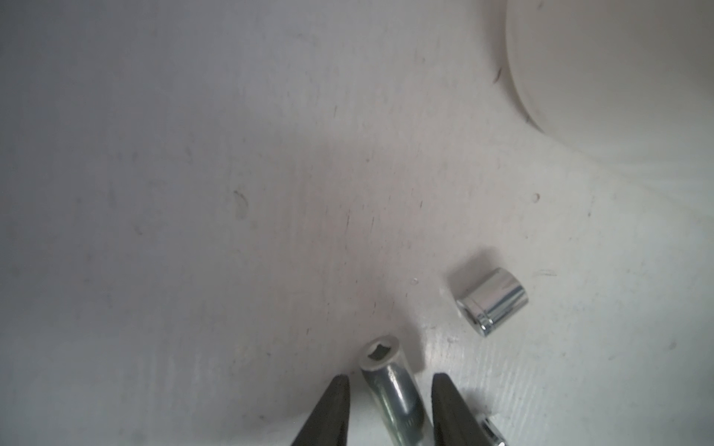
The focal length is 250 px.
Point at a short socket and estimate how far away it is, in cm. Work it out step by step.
Location: (491, 301)
Opposite edges: (467, 320), (517, 278)
Apparent span = sqrt((517 - 467)^2 + (320 - 278)^2) = 65 px
Actual span: about 2.5 cm
Depth = focal length * actual span / apparent span = 250 * 2.5 / 65 = 9.6 cm
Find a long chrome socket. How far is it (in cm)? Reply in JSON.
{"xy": [389, 381], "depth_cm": 8.9}
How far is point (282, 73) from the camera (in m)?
0.08
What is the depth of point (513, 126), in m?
0.10
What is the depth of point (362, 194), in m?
0.09
